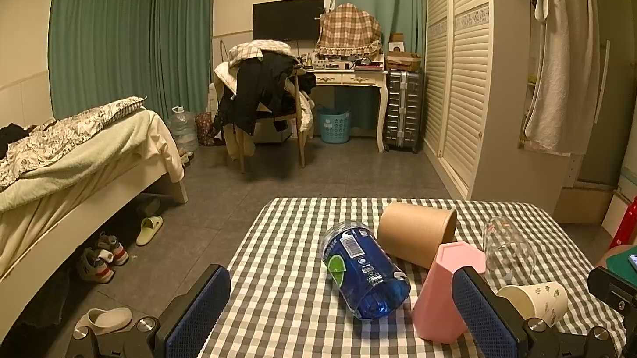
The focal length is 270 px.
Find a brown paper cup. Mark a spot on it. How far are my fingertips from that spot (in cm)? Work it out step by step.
Where the fingertips would meet: pixel (340, 261), depth ≈ 13.1 cm
Brown paper cup: pixel (412, 232), depth ≈ 31.8 cm
Ahead = object depth - fingertip depth = 31.8 - 13.1 = 18.7 cm
Right of the fingertips ≈ 8.8 cm
Down from the fingertips ≈ 1.5 cm
Distance = √(ahead² + right² + down²) = √(18.7² + 8.8² + 1.5²) = 20.7 cm
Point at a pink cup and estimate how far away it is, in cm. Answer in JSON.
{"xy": [437, 319], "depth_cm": 22.8}
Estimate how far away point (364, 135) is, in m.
2.689
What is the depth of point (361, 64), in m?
2.100
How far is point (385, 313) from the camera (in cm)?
27.4
